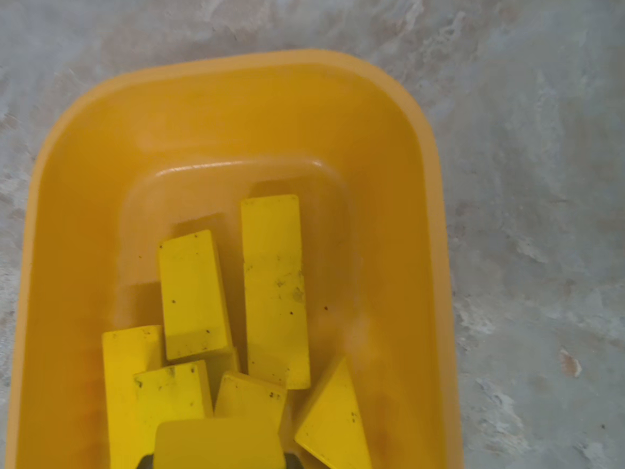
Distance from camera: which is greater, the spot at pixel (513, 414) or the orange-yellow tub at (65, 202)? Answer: The spot at pixel (513, 414) is further.
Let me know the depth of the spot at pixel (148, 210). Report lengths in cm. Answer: Looks like 19.8 cm.
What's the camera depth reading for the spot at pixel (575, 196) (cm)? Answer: 21.5 cm or so.
